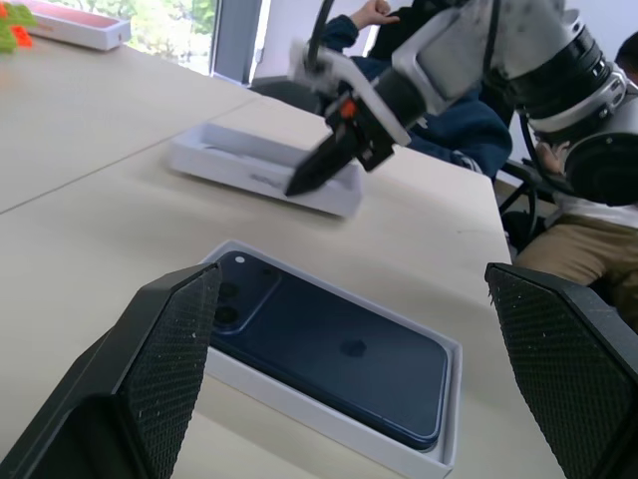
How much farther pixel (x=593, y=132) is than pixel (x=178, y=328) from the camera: 20 centimeters.
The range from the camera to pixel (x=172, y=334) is 7 centimeters.
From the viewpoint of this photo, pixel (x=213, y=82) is 62 centimeters away.
